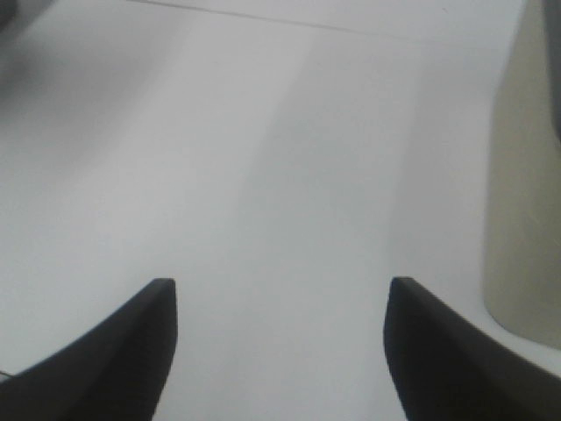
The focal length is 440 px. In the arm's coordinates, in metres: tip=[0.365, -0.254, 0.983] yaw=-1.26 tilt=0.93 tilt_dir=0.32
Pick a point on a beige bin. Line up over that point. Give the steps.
Beige bin: pixel (522, 240)
Going straight down, the gripper lands at: (280, 418)
Error right in the image ≈ 0.183 m
Error up in the image ≈ 0.110 m
Image right, in the arm's axes = (cos(yaw), sin(yaw)) = (cos(-1.26), sin(-1.26)) = (0.306, -0.952)
Image up, in the arm's axes = (-sin(yaw), cos(yaw)) = (0.952, 0.306)
Move = error right * image right + error up * image up = 0.183 * (0.306, -0.952) + 0.110 * (0.952, 0.306) = (0.161, -0.141) m
Target = tip + move = (0.365, -0.254) + (0.161, -0.141) = (0.526, -0.395) m
Length of the move = sqrt(0.161^2 + (-0.141)^2) = 0.214 m
Lined up to begin with (within 0.02 m)? 0.214 >= 0.02, so no
